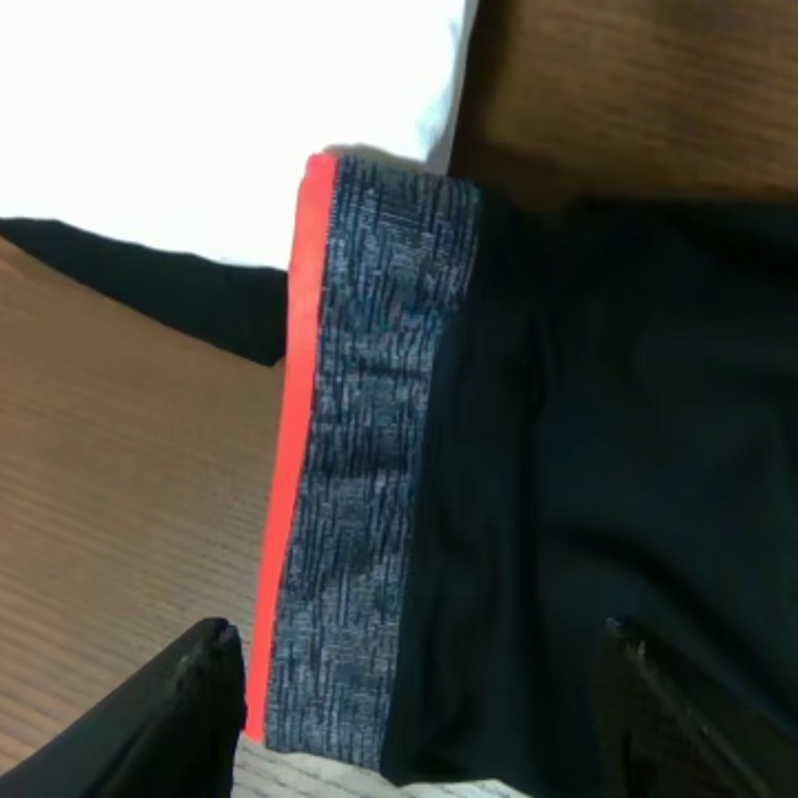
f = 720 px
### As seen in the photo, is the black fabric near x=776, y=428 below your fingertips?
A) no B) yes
A) no

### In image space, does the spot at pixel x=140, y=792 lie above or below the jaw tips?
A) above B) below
B) below

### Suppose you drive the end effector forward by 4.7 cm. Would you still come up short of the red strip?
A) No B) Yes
B) Yes

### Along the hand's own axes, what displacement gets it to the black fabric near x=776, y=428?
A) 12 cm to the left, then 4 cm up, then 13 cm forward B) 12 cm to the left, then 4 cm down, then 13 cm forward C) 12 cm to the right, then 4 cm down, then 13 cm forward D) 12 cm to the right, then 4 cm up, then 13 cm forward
C) 12 cm to the right, then 4 cm down, then 13 cm forward

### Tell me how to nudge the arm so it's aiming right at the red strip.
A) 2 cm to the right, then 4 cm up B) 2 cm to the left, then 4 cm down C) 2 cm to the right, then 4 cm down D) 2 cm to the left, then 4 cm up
D) 2 cm to the left, then 4 cm up

